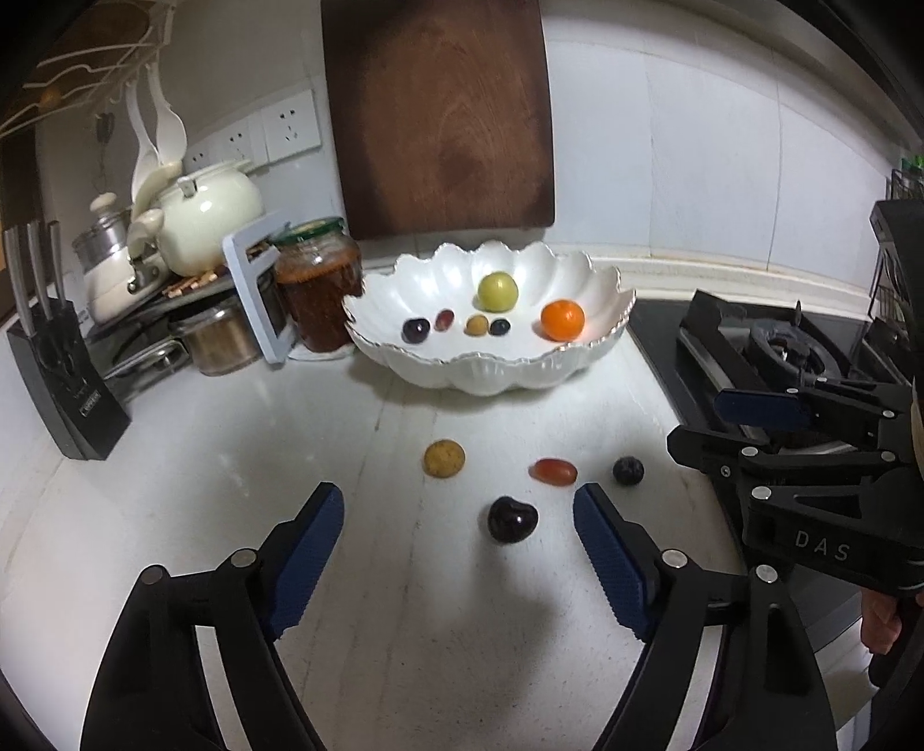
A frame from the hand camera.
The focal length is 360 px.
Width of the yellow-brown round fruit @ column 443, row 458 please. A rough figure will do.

3 cm

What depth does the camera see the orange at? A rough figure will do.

33 cm

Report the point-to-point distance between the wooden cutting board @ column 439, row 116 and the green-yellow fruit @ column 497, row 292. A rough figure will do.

23 cm

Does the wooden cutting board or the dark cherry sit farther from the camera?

The wooden cutting board

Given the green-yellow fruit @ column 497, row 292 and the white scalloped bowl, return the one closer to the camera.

The white scalloped bowl

